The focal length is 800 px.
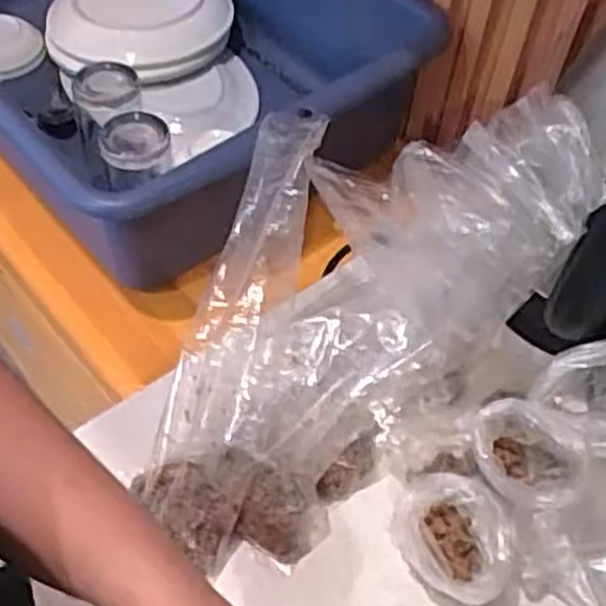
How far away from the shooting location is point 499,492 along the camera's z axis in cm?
44.7

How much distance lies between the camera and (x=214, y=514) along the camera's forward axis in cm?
46.0

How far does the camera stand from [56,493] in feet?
1.057

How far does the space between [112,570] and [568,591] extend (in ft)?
0.954

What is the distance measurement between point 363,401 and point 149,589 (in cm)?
21.4

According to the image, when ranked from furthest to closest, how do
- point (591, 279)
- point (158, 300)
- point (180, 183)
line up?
point (158, 300) → point (180, 183) → point (591, 279)

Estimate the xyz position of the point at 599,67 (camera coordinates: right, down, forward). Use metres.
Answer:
(0.174, -0.138, 0.486)

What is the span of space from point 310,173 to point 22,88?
0.510 meters

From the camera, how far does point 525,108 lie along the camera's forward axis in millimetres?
451

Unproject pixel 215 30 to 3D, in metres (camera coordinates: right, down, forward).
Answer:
(-0.093, -0.288, 0.860)

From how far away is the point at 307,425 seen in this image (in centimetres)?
46.9

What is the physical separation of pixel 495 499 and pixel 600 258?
14.8 cm

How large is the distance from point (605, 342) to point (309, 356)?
0.168 metres

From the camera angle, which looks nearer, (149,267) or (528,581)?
(528,581)

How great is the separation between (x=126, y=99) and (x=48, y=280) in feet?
0.558

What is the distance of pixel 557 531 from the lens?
0.476 meters

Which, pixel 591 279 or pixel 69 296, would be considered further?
pixel 69 296

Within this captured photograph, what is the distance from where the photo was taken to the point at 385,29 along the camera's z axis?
31.36 inches

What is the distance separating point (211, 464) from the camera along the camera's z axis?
476 mm

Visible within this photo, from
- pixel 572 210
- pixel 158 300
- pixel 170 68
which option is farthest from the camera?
pixel 170 68

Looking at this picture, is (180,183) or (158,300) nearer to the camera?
(180,183)

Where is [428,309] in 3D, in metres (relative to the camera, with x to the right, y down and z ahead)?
(0.077, 0.005, 0.495)

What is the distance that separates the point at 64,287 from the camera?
2.292 feet
